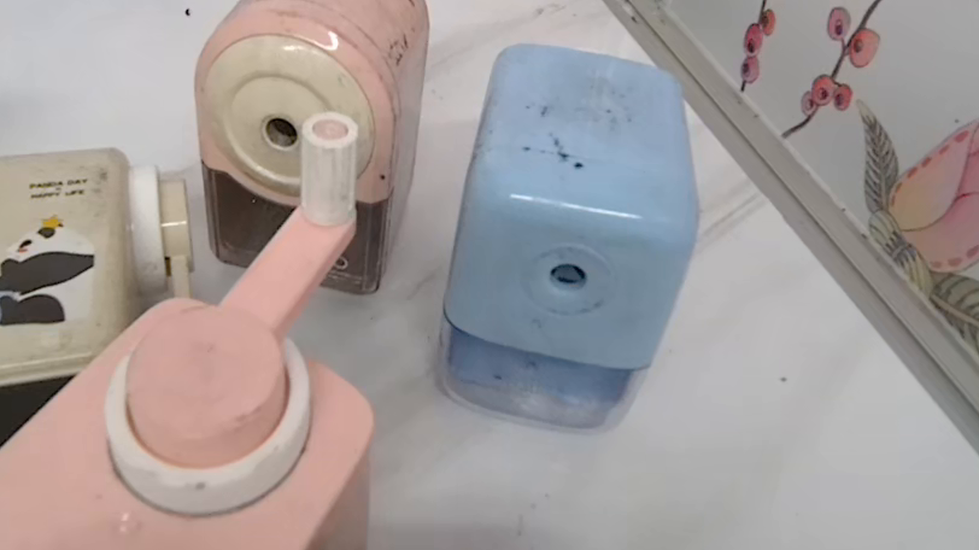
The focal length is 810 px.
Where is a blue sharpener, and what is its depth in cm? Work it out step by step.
Pixel: (582, 198)
Edges: (459, 216), (687, 262)
Size in pixels = sqrt((687 - 459)^2 + (262 - 216)^2) = 233 px
Actual size: about 5.0 cm
Depth = focal length * actual size / size in pixels = 810 * 5.0 / 233 = 17.4 cm
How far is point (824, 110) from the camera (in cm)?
39.1
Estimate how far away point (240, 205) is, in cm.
22.6
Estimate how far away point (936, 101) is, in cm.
33.2
